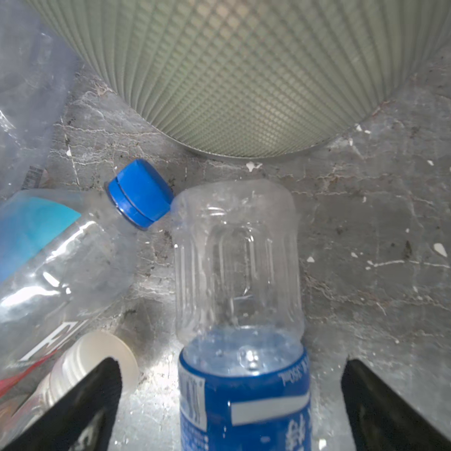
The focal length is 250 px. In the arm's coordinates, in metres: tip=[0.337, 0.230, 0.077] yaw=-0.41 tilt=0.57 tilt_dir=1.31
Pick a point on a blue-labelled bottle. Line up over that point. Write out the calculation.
Blue-labelled bottle: pixel (245, 394)
Going straight down, the gripper lands at: (231, 359)
Offset right in the picture ≈ 0.006 m
Offset up in the picture ≈ -0.011 m
Picture right, in the arm's axes = (cos(yaw), sin(yaw)) = (cos(-0.41), sin(-0.41)) = (0.917, -0.399)
Picture up, in the arm's axes = (-sin(yaw), cos(yaw)) = (0.399, 0.917)
Move = offset right · picture right + offset up · picture up = 0.006 · (0.917, -0.399) + (-0.011) · (0.399, 0.917) = (0.001, -0.012) m
New position = tip + move = (0.337, 0.230) + (0.001, -0.012) = (0.338, 0.218) m
Length of the move = √(0.001² + (-0.012)²) = 0.012 m
Lined up before the move (within 0.02 m)? 0.012 < 0.02, so yes
